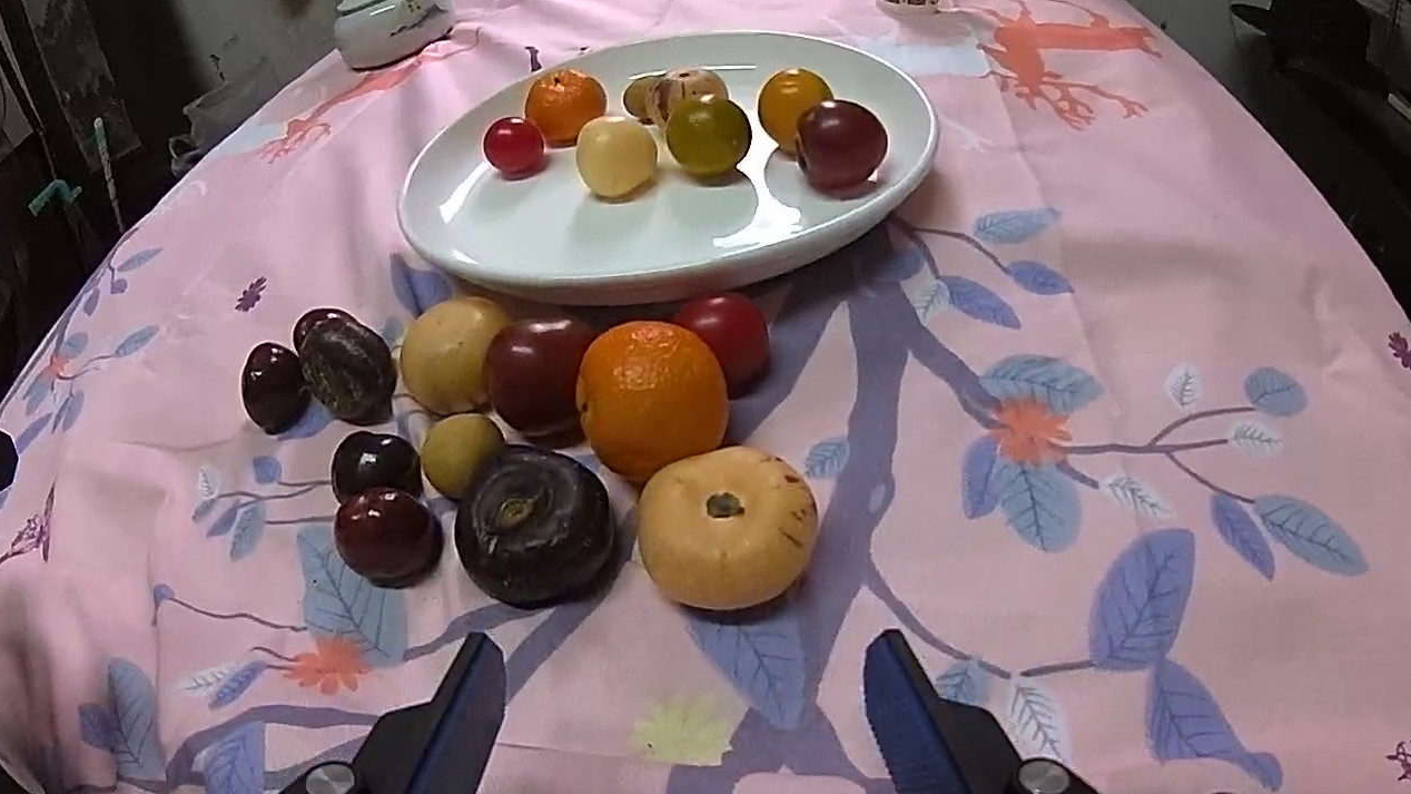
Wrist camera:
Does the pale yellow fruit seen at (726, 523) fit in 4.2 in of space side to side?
Yes.
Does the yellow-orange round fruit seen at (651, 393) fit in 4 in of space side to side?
Yes.
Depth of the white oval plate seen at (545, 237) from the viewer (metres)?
Close to 0.288 m.
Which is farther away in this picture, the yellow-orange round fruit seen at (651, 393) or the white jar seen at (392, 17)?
The more distant is the white jar.
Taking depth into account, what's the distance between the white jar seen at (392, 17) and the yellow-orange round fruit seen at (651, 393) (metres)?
roughly 0.632 m
